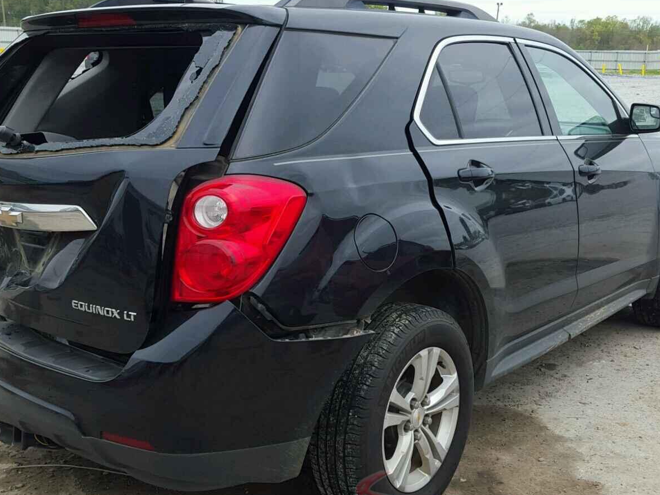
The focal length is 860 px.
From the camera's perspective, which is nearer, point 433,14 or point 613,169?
point 433,14

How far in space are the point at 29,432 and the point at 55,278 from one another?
1.79 ft

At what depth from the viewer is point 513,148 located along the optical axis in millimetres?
3610

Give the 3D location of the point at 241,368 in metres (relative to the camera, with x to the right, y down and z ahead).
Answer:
(-0.26, 0.36, 2.53)

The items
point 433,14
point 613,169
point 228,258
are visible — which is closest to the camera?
point 228,258

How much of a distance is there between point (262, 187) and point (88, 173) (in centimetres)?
56

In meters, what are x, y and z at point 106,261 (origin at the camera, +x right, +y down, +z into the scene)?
(-0.68, 0.04, 2.61)

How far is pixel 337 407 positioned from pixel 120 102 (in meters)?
1.88

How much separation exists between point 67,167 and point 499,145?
175 cm

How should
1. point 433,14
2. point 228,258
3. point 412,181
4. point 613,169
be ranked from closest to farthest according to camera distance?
1. point 228,258
2. point 412,181
3. point 433,14
4. point 613,169

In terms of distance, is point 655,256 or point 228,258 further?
point 655,256

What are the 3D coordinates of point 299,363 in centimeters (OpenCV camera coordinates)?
(-9, 35, 263)

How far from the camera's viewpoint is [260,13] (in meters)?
2.77

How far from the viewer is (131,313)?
2.57m

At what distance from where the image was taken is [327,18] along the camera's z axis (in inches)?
117

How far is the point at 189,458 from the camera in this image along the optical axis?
2.59 m

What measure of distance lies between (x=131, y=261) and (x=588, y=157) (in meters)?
2.46

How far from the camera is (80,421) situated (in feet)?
8.72

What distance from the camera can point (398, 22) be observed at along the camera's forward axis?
3.26 meters

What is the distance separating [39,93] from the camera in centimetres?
364

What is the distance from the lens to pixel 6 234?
9.74 ft

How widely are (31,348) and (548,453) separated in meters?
2.18
